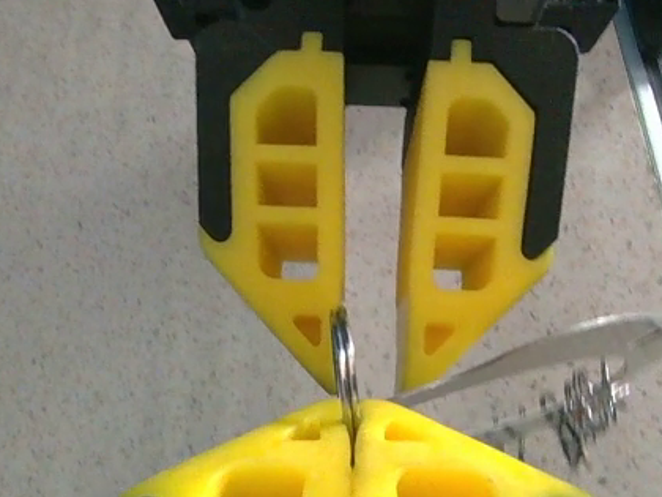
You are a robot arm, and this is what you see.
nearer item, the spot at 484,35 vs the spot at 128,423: the spot at 484,35
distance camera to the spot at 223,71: 4.2 in
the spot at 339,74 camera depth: 4.1 in
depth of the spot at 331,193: 4.2 in
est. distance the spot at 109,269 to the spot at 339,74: 16.0 in
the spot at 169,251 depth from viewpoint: 18.1 in
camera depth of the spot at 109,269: 18.6 in
